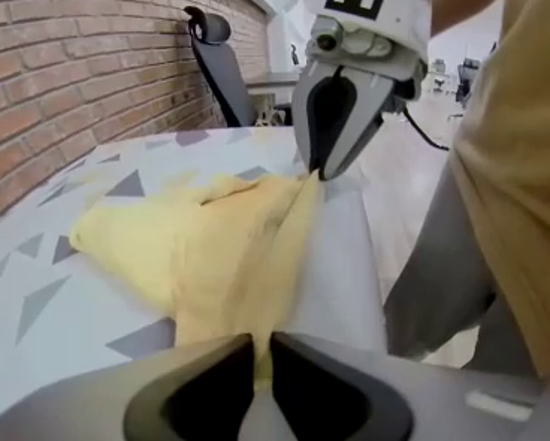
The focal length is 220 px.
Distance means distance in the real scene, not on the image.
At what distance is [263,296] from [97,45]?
75.7 cm

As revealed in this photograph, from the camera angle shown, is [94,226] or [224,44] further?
[224,44]

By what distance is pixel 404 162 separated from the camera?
2.069 meters

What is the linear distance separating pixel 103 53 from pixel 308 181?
0.700 metres

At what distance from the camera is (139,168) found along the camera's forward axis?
33.2 centimetres

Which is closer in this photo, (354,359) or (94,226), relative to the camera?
(354,359)

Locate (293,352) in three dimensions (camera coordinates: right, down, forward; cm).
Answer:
(0.9, 5.5, 8.6)

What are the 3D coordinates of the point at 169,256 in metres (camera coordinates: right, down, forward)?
(-0.076, 0.026, 0.149)

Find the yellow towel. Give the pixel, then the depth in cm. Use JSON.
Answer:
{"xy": [202, 241], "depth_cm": 15.5}

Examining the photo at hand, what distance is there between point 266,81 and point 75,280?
1.508 m

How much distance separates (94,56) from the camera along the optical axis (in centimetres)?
40.9

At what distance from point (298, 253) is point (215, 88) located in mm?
842

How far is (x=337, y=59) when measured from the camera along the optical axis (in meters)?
0.177

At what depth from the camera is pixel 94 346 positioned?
108 mm

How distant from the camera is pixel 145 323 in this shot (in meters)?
0.125

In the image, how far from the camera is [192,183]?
271mm

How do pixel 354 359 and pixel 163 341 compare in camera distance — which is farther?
pixel 163 341

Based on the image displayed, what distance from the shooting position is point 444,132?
103.11 inches
